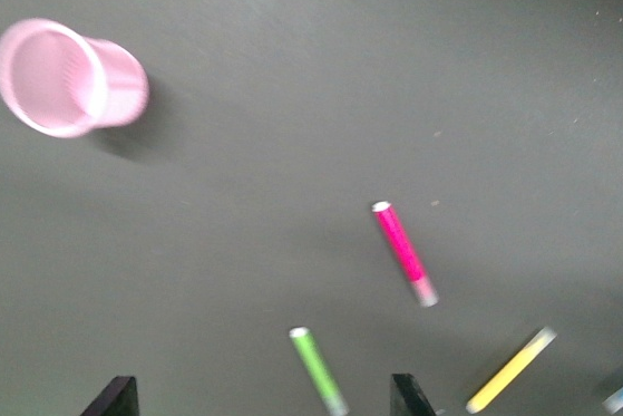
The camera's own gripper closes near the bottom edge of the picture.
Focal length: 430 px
Align with the pink marker seen at (387, 218): left or right?
Answer: right
Before grasping the cup seen at (68, 84), what lateral and vertical alignment move is needed? Measure in cm.
Answer: left 22.0; up 19.7
quick one: wrist camera frame, up or down for the fingers to point at the pink marker seen at (387, 218)
Answer: up
I need the approach-axis distance from the fingertips to the pink marker seen at (387, 218). Measure in cm.
Answer: 30.1
